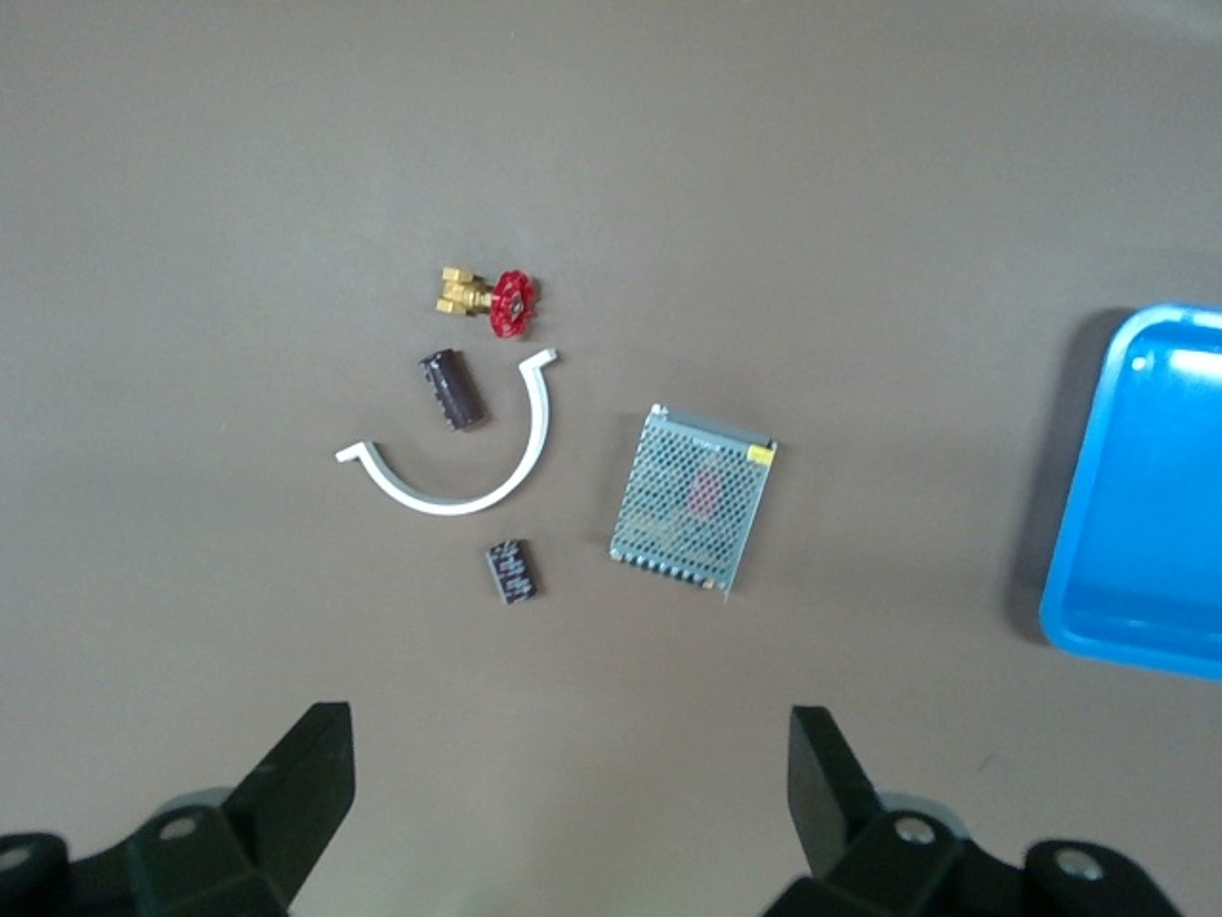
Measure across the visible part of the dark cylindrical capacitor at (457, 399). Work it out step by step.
True size: about 6.3 cm
Edges: (437, 354), (470, 427)
Size in pixels = sqrt((470 - 437)^2 + (427 - 354)^2) = 80 px
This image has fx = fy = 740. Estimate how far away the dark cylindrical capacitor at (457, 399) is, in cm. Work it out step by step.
Depth = focal length * true size / size in pixels = 740 * 6.3 / 80 = 58.3 cm
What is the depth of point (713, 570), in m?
0.573
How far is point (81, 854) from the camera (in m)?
0.725
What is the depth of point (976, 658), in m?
0.597
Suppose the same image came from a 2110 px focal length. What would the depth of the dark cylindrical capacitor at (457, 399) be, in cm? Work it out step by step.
Depth = focal length * true size / size in pixels = 2110 * 6.3 / 80 = 166.2 cm
